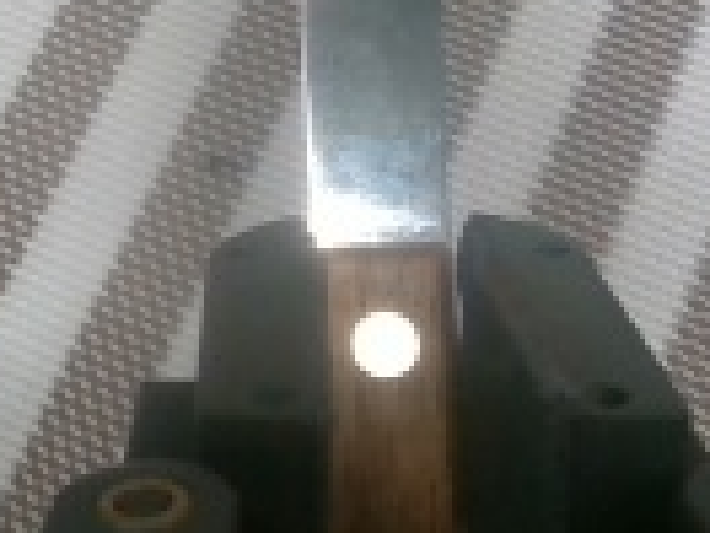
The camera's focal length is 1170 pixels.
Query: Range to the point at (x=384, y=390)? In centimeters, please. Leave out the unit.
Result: 9
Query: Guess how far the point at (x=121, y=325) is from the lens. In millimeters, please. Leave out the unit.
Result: 148
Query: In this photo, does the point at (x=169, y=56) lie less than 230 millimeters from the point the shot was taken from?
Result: Yes
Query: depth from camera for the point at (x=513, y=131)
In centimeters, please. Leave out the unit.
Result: 15
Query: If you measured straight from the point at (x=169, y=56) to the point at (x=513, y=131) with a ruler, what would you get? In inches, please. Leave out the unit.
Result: 2
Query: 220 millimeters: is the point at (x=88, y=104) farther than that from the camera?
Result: No
